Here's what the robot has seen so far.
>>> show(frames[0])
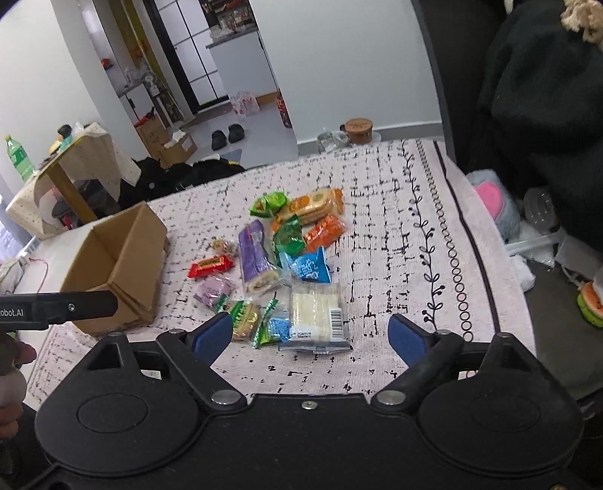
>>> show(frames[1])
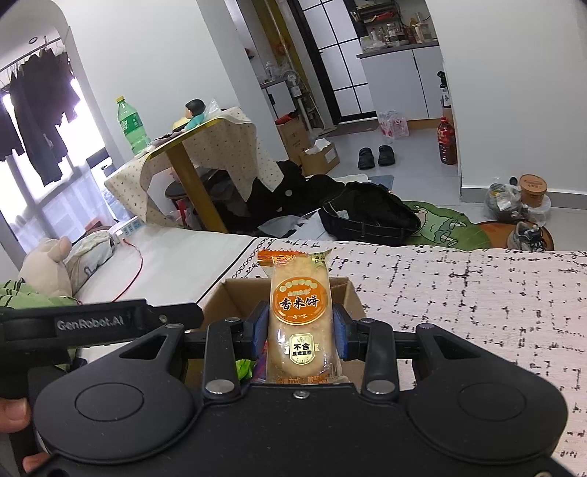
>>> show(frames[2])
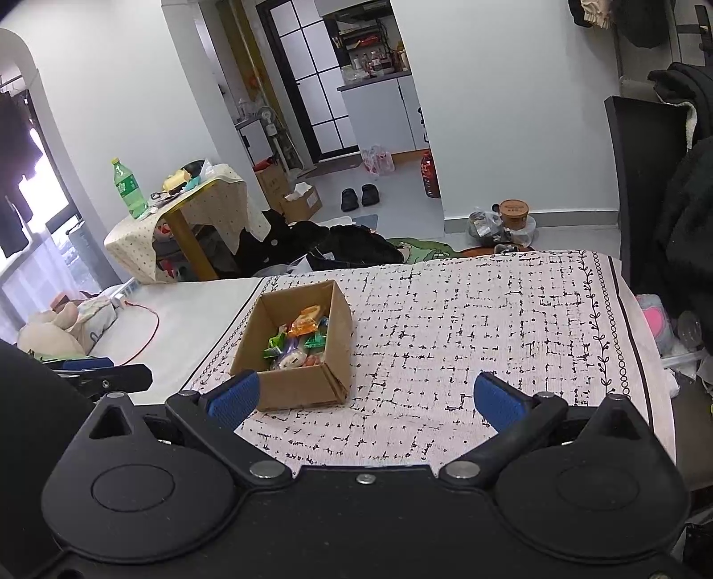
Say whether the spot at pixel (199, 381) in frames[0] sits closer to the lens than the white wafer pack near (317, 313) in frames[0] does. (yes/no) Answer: yes
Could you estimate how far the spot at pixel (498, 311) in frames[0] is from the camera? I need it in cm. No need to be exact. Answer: 21
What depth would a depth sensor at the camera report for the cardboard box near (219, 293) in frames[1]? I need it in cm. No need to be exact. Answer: 30
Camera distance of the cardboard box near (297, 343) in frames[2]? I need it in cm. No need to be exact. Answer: 53
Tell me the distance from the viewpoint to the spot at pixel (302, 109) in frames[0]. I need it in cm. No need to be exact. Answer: 135
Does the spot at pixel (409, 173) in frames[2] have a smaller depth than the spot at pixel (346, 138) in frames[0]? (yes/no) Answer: no
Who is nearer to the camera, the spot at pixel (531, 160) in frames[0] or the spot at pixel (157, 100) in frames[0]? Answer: spot at pixel (531, 160) in frames[0]
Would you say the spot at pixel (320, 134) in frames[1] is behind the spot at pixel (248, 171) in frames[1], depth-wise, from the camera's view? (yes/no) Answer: yes
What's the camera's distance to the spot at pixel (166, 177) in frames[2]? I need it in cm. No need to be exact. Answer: 164
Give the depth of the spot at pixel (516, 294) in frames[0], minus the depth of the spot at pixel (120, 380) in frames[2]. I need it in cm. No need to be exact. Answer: 4
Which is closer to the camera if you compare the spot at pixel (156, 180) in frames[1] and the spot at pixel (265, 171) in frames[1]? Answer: spot at pixel (265, 171) in frames[1]
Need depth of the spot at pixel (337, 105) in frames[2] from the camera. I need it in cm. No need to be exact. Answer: 295
